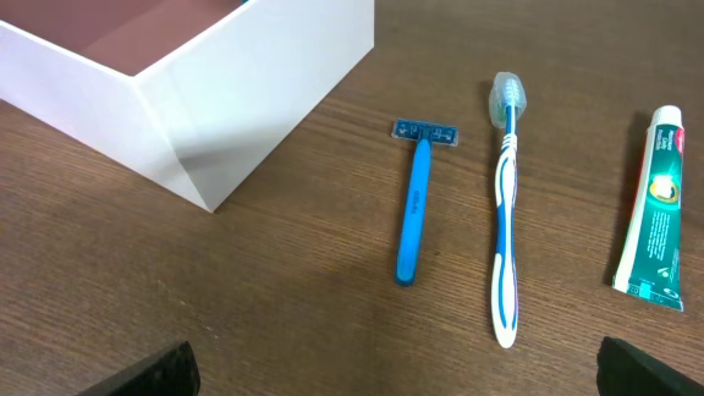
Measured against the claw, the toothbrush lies right.
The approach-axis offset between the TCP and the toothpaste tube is 13.5 centimetres.
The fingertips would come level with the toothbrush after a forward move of 13.1 centimetres.
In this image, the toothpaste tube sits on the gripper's right.
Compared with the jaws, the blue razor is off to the right.
